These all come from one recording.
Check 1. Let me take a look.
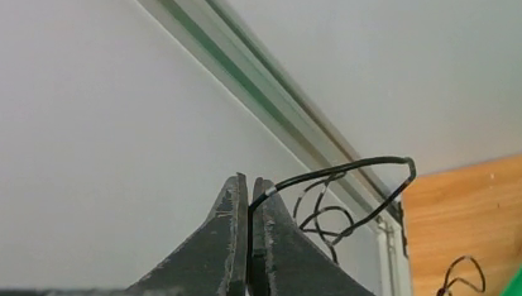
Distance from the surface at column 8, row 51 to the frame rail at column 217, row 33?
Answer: 148 mm
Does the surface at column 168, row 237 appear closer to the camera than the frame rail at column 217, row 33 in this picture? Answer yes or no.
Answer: yes
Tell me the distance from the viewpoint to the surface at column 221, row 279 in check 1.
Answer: 83 mm
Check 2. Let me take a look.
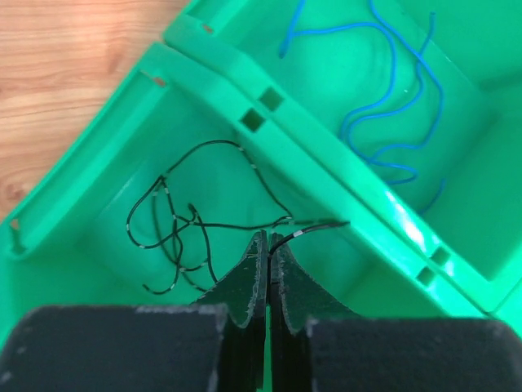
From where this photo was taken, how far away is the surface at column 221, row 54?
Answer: 125 mm
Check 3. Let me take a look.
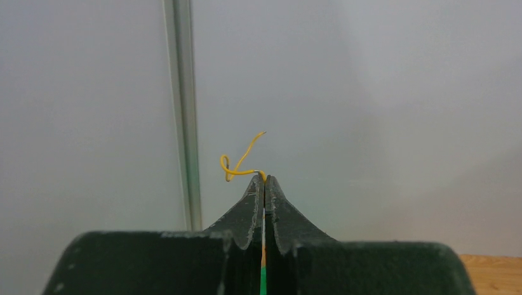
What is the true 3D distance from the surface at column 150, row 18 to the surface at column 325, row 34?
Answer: 241 mm
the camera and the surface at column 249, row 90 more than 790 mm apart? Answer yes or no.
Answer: no
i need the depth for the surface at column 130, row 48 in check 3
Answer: 303 mm
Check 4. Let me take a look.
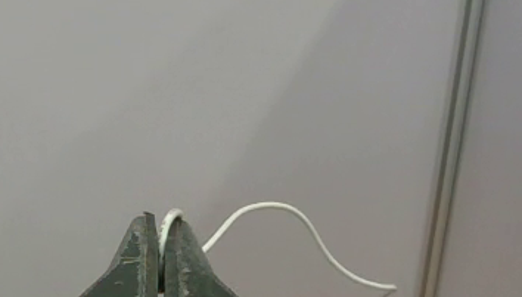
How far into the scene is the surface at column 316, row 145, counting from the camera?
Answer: 854 mm
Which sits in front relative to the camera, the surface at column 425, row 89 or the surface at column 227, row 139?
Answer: the surface at column 227, row 139
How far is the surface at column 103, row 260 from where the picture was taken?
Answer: 647 mm
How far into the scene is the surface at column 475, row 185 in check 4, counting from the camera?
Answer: 1076 mm
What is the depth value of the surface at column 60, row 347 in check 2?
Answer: 32 mm
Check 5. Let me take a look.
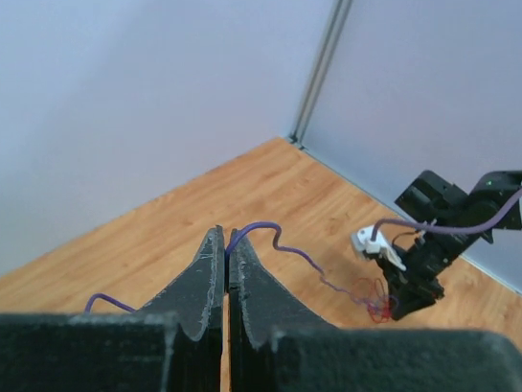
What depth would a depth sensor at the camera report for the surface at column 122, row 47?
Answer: 546 mm
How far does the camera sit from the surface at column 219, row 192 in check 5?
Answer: 866 mm
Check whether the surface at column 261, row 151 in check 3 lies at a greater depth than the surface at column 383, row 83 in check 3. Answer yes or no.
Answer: yes
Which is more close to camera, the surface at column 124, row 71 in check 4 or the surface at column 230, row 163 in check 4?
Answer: the surface at column 124, row 71 in check 4
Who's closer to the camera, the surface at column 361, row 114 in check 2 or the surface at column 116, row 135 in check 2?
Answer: the surface at column 116, row 135 in check 2
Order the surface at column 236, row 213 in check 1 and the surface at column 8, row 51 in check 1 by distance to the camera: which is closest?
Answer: the surface at column 236, row 213 in check 1
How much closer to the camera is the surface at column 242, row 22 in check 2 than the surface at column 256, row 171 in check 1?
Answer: 232 mm
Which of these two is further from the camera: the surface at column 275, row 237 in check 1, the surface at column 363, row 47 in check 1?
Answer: the surface at column 363, row 47 in check 1
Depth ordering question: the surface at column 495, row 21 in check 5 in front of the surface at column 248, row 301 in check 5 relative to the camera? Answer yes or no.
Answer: no
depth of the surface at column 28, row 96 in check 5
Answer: 477 mm
